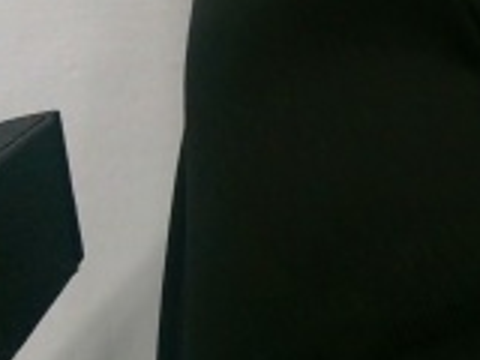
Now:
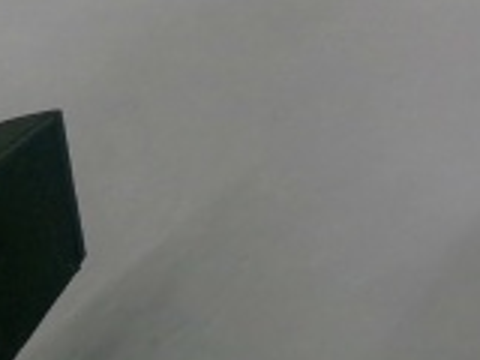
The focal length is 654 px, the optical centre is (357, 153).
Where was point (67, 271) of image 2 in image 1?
on the gripper
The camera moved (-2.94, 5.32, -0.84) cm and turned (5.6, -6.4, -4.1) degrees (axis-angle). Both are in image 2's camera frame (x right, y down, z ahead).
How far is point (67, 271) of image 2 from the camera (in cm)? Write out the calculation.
In image 1: it moves with the camera, so can't triangulate
Depth by eye ≈ 7.3 cm
